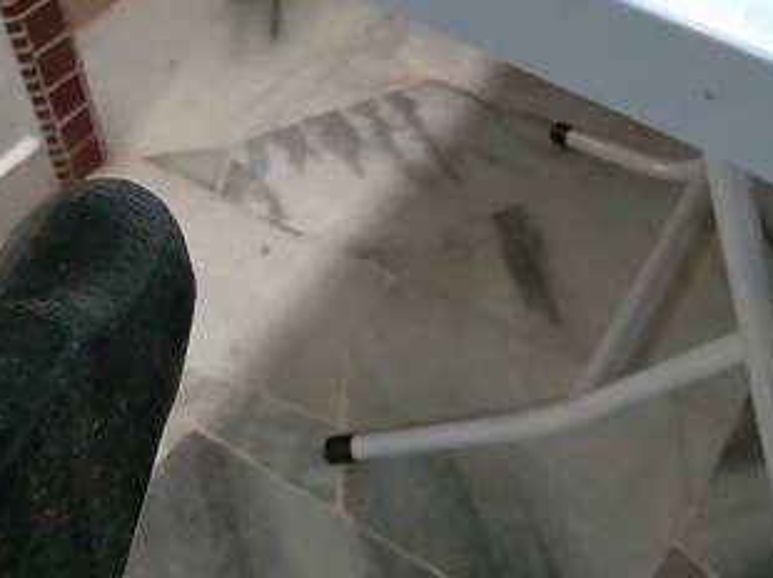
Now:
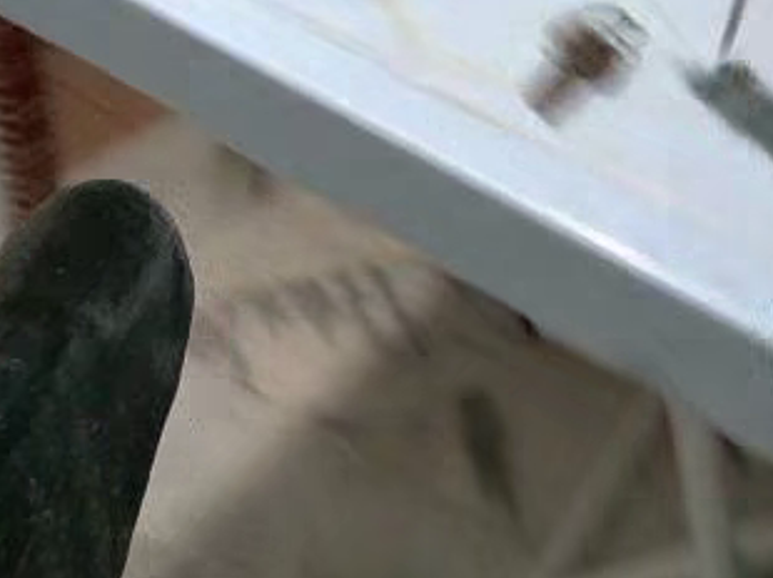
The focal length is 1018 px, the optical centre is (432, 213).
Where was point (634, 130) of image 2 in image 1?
out of view
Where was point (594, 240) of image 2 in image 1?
out of view
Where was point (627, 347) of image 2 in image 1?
[666, 107]
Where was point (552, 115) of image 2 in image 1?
out of view
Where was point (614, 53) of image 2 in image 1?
out of view
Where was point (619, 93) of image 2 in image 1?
out of view
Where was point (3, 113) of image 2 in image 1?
out of view
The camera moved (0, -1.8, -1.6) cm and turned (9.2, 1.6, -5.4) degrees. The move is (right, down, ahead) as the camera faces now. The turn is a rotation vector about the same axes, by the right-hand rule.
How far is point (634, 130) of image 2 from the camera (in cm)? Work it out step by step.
In image 1: out of view, so can't triangulate
Depth by eye ~ 33.4 cm
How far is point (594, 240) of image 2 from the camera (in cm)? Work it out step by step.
In image 1: out of view, so can't triangulate
Depth by eye ~ 29.3 cm
